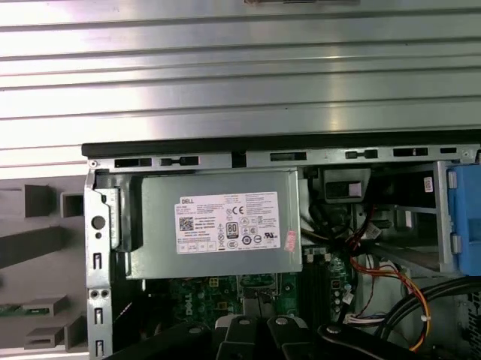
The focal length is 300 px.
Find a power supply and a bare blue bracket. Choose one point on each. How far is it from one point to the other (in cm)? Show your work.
Power supply: at (219, 220), depth ≈ 22.3 cm
Bare blue bracket: at (466, 217), depth ≈ 21.5 cm
Offset in the image plane ≈ 18.1 cm
Depth offset = 22.3 - 21.5 = 0.8 cm
Straight-line distance = sqrt(offset in the image plane^2 + depth offset^2) = sqrt(18.1^2 + 0.8^2) = 18.1 cm
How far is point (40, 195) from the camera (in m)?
0.354
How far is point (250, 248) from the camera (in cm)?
22.2
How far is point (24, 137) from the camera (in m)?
0.374
